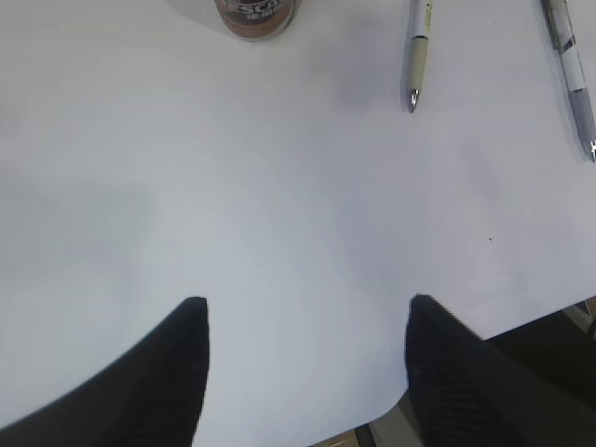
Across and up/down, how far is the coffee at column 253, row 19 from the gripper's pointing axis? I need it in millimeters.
33 millimeters to the left, 80 millimeters up.
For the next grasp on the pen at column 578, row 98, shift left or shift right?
Right.
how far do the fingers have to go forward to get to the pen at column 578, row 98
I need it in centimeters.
~25.4 centimeters.
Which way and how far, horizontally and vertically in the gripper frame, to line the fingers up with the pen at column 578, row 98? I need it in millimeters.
206 millimeters to the right, 26 millimeters up.
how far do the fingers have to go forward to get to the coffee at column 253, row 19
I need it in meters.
~0.225 meters.
